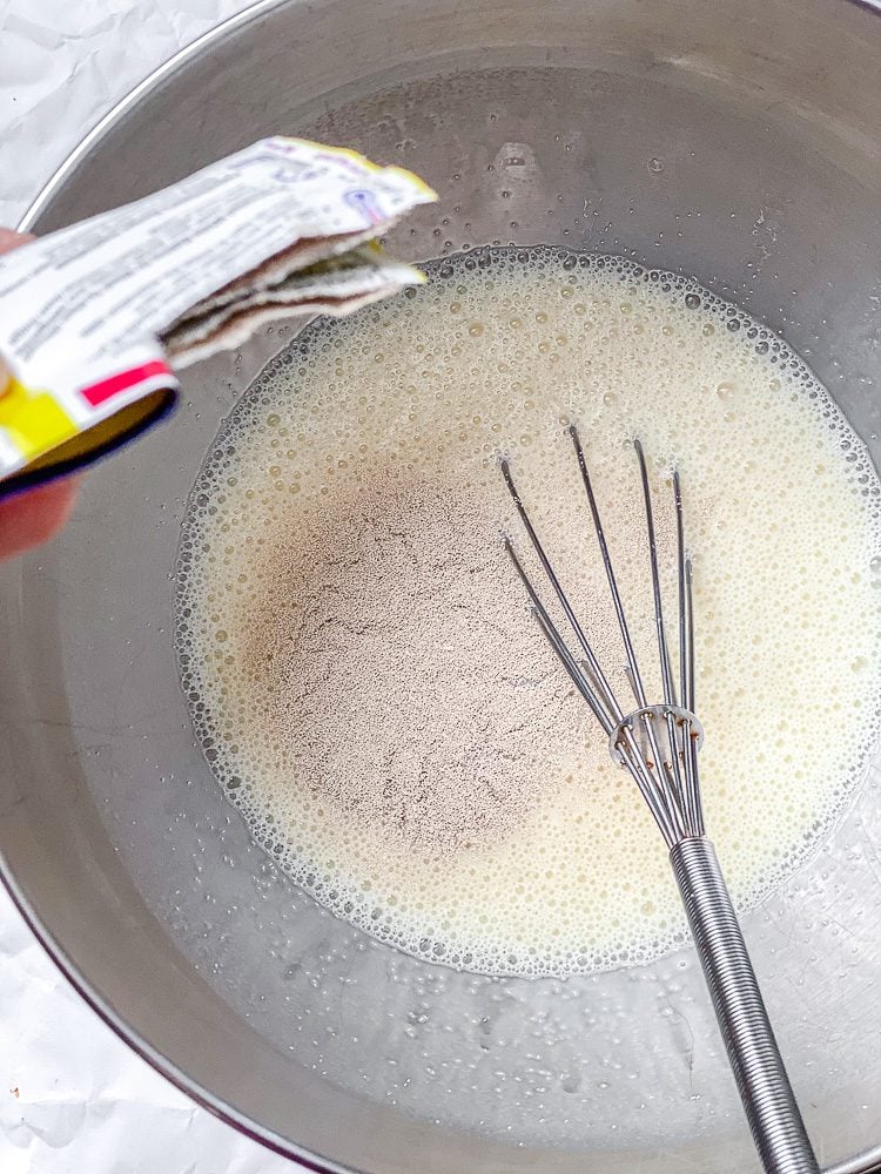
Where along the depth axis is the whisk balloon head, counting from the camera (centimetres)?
36.6
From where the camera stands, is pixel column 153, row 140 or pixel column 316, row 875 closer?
pixel column 153, row 140
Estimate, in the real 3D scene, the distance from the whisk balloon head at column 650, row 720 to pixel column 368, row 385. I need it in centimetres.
12.7
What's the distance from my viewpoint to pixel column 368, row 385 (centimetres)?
43.7
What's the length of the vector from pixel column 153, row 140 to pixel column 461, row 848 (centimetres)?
18.7
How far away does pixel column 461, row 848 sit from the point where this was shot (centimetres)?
42.0
